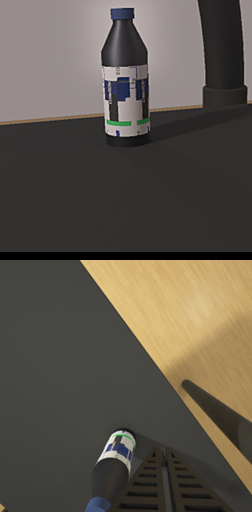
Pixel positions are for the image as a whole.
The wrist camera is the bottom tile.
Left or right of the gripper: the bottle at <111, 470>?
Left
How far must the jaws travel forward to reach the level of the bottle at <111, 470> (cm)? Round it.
9 cm
